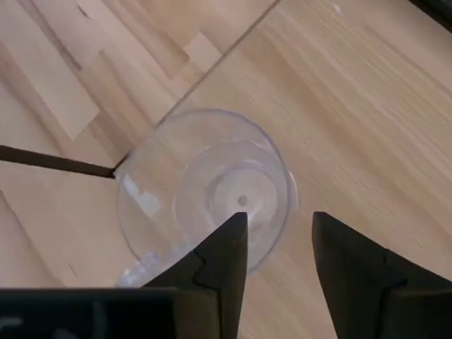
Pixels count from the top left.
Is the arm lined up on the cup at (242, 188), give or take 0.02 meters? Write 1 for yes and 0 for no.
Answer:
0
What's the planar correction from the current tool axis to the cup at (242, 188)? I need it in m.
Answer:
left: 0.020, then down: 0.027
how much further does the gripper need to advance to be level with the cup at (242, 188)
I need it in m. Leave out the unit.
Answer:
0.091
